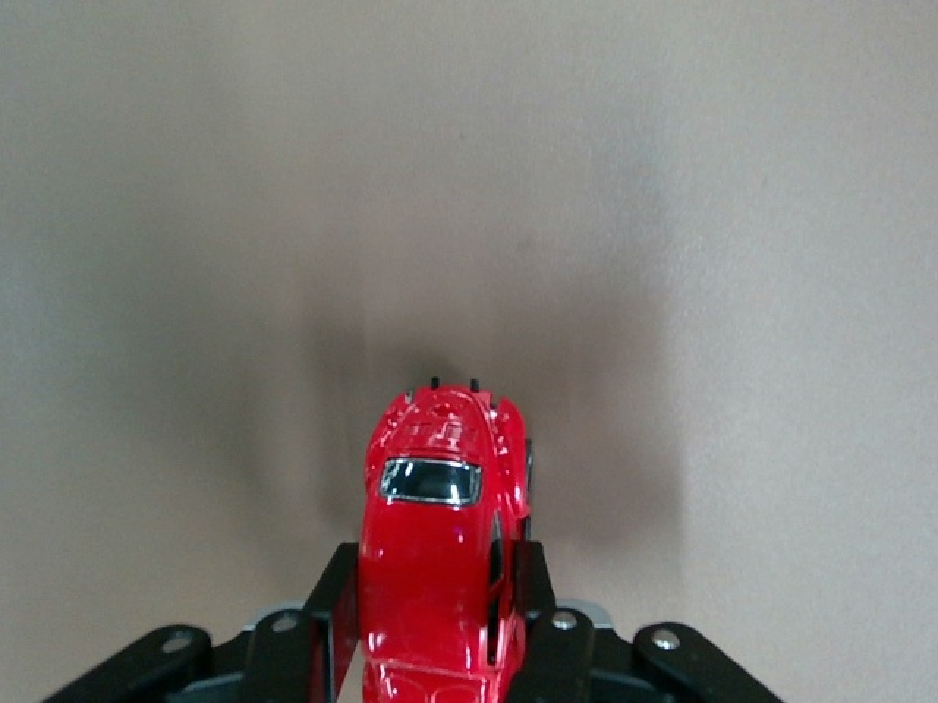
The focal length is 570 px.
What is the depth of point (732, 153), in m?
0.145
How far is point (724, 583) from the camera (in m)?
0.160
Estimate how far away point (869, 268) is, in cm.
14.3
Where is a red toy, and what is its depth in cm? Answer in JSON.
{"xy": [447, 465], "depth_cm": 13.2}
